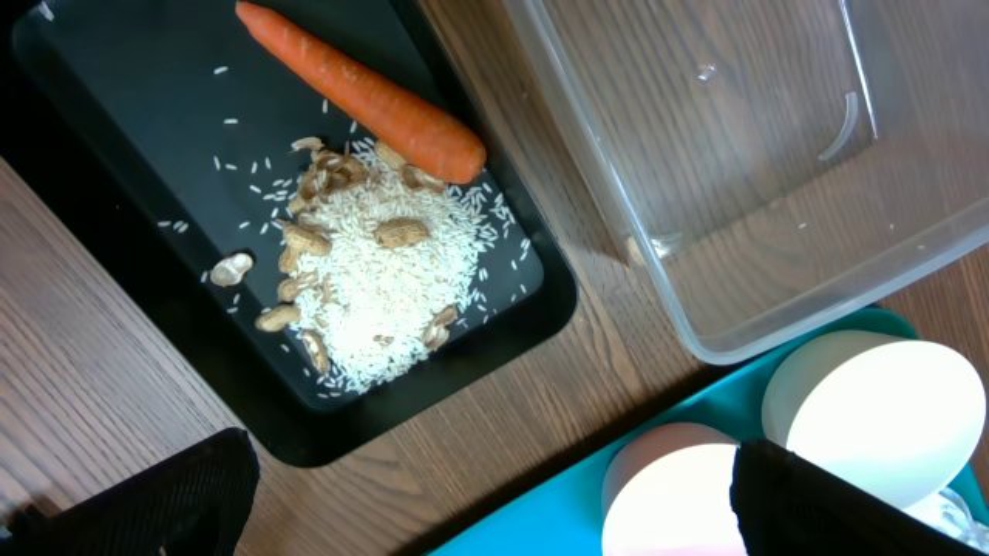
The gap from the gripper tips to the black tray at 125,172 is around 10.4 inches.
In the camera picture, the vertical way to aim at the pink bowl at 672,494 is down.
The horizontal offset in the image from the tool tip to the pink bowl at 672,494 is 4.1 inches right.
Measured along the approach axis, the fingertips are short of the pink bowl at 672,494 by 5.3 inches.
